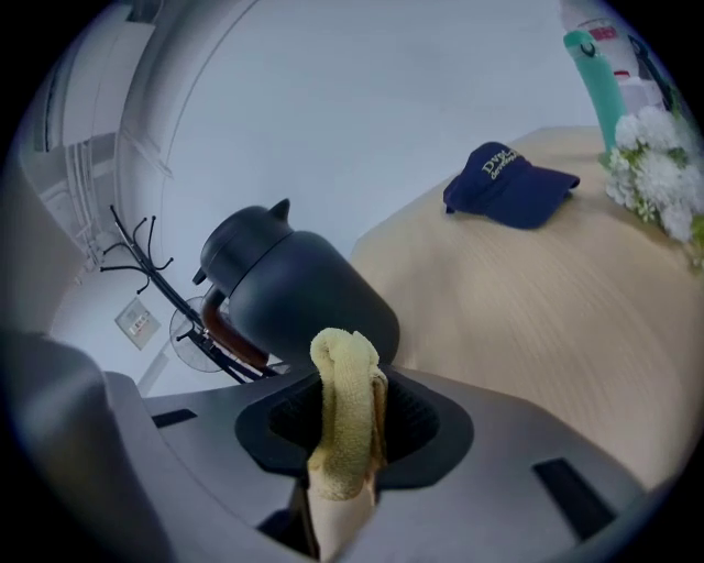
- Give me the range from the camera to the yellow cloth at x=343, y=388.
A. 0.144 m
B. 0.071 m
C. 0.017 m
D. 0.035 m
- B. 0.071 m
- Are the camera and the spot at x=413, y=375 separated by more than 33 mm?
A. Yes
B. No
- A. Yes
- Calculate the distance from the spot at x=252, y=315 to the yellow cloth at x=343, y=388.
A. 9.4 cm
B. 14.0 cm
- A. 9.4 cm
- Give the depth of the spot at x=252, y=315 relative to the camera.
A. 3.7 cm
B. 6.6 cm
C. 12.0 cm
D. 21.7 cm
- C. 12.0 cm
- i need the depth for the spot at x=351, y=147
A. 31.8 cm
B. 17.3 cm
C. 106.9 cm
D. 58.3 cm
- D. 58.3 cm
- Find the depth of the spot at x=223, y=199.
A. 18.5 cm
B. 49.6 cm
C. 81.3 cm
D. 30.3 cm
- C. 81.3 cm
